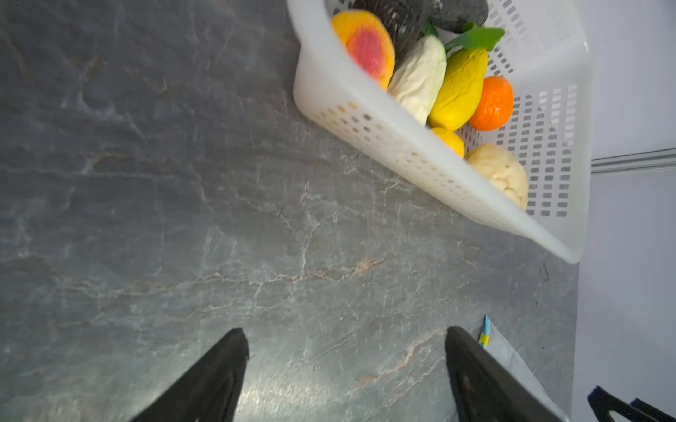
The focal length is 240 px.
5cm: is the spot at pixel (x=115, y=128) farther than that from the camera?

yes

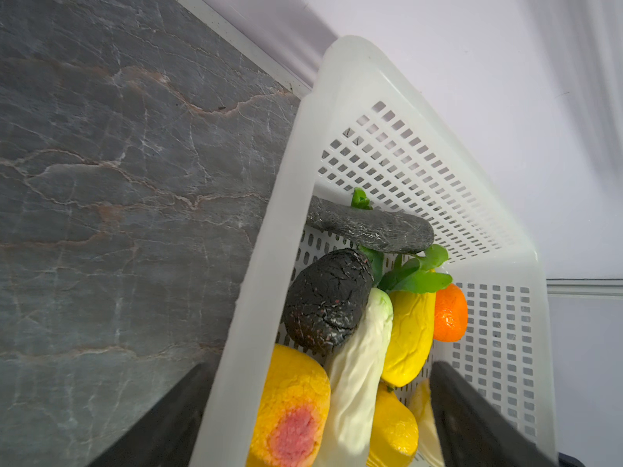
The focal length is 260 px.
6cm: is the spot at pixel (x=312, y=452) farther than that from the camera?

yes

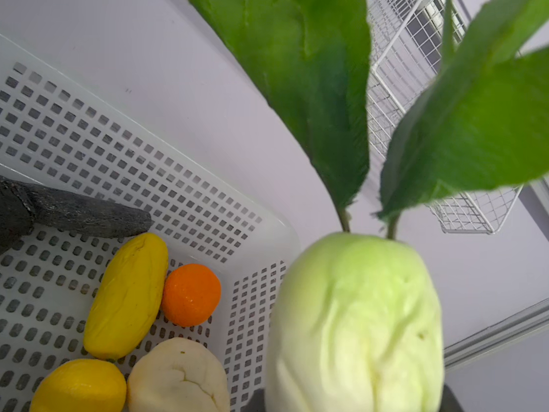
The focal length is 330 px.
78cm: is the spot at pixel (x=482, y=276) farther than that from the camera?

no

